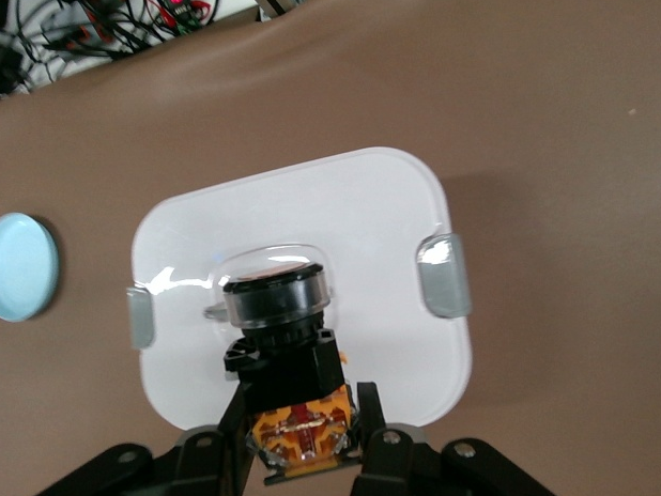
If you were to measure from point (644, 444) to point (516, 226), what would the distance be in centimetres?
24.6

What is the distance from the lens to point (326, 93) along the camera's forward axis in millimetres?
538

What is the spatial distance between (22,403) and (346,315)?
680mm

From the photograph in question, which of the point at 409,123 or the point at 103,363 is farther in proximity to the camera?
the point at 103,363

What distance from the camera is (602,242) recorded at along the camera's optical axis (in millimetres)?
421

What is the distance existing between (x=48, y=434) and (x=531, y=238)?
79.1cm

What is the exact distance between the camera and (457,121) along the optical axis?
479 millimetres

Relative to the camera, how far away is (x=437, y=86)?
1.607ft

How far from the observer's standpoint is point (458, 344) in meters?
0.323

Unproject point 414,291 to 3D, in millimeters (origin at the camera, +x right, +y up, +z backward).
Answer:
(67, -35, -332)

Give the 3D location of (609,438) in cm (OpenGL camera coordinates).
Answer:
(28.1, -19.2, -40.8)

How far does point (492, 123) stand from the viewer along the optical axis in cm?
46.5

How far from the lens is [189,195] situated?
414mm

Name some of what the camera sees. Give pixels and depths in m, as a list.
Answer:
- orange switch [279,299]: 0.127 m
- box [364,208]: 0.350 m
- blue plate [20,265]: 0.704 m

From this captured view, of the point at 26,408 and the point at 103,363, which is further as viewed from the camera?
the point at 26,408

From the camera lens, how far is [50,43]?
69.3 cm

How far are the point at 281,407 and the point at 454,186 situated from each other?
399mm
